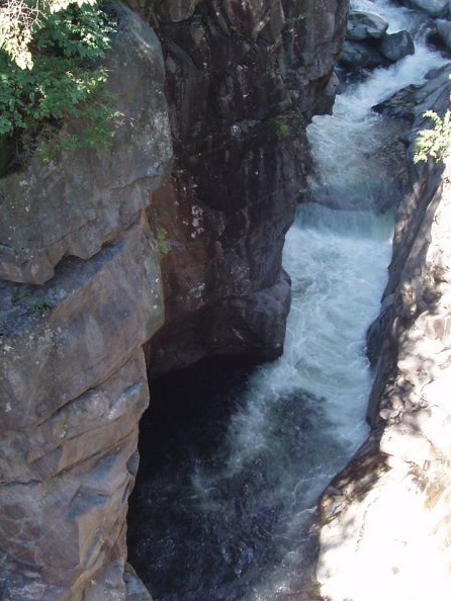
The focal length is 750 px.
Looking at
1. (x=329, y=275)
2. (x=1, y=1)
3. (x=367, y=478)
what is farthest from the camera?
(x=329, y=275)

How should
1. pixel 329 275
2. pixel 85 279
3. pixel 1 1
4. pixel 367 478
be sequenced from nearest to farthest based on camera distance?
pixel 1 1, pixel 85 279, pixel 367 478, pixel 329 275

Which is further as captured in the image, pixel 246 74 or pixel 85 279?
pixel 246 74

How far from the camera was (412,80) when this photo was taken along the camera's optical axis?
75.6 feet

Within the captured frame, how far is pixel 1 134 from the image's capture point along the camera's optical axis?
8.37 m

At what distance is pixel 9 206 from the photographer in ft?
28.8

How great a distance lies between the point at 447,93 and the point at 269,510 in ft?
36.5

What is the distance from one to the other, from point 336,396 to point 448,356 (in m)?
4.01

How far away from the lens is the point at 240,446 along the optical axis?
15.4 metres

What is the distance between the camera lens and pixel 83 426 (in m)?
10.3

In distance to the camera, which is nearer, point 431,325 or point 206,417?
point 431,325

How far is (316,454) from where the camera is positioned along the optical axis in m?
15.2

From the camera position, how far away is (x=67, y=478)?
10499mm

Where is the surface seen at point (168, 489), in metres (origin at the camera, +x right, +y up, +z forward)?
(-1.12, -3.68, 14.69)

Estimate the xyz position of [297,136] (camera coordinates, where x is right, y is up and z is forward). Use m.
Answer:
(1.51, 3.43, 15.74)

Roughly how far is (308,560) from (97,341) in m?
5.95

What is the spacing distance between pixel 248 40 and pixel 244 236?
3.92m

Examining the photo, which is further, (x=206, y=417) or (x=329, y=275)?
(x=329, y=275)

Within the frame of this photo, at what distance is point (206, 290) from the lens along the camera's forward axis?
52.8 ft

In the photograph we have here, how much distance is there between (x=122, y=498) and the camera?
38.0ft

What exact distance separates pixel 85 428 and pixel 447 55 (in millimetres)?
18681

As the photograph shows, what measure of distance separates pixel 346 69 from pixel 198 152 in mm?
10750

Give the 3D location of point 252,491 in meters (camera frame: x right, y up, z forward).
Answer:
(0.51, -3.67, 14.53)
